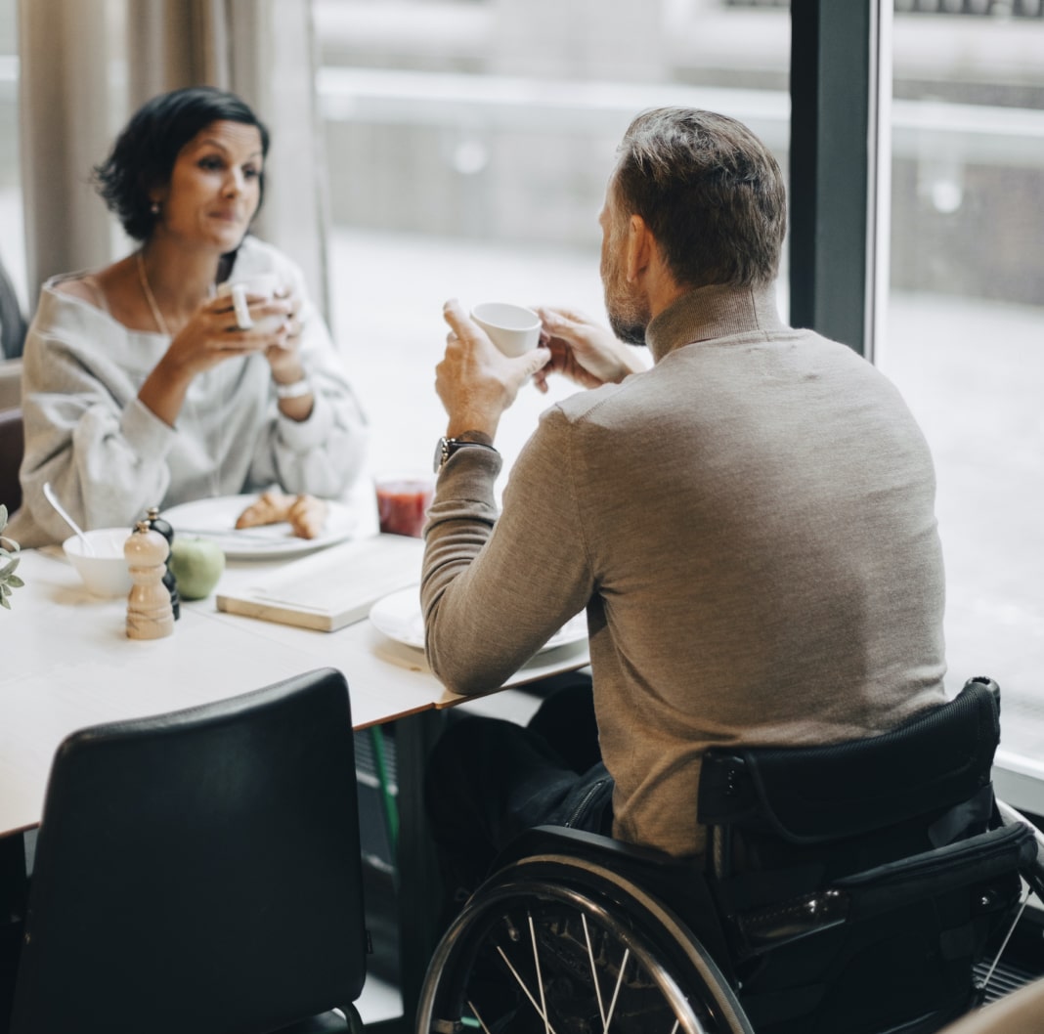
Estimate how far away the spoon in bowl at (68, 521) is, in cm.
340.3
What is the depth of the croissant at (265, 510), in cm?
359.1
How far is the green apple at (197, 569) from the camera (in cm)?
337.6
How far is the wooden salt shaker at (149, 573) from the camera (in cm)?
325.7
